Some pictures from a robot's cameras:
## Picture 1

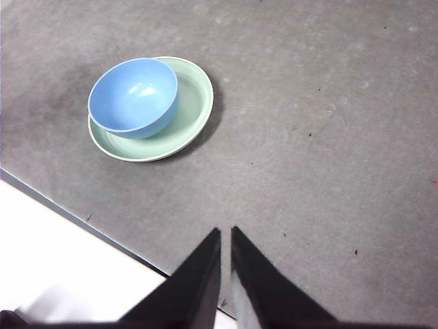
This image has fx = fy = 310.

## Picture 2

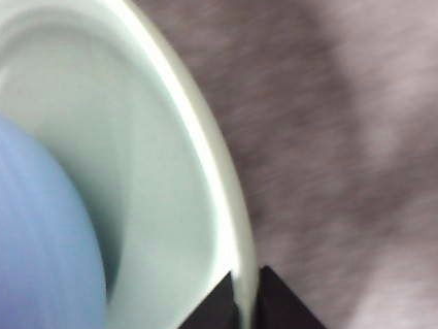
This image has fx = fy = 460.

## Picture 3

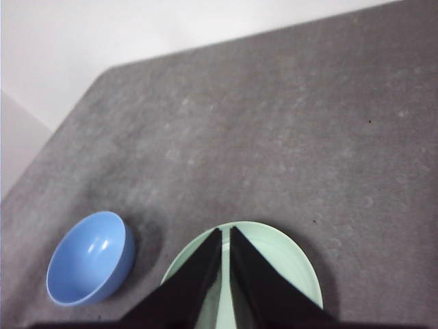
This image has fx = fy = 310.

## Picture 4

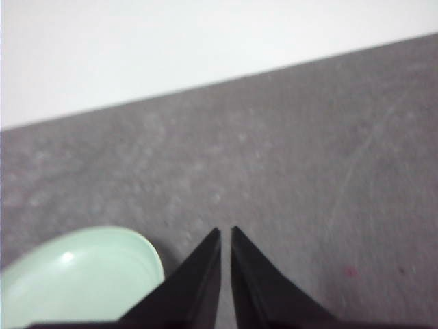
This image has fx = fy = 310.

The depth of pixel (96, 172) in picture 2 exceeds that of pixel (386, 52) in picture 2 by 0.045 m.
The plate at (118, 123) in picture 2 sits 0.146 m from the camera.
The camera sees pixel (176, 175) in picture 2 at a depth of 0.135 m.
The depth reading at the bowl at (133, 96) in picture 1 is 0.499 m.
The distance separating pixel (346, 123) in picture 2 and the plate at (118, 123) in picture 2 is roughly 0.070 m.
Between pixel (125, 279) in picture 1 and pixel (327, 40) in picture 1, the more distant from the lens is pixel (327, 40) in picture 1.
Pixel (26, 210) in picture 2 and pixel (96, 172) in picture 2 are 0.030 m apart.
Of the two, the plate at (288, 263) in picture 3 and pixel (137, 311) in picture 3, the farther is the plate at (288, 263) in picture 3.
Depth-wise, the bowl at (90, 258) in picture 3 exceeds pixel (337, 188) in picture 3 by 0.100 m.
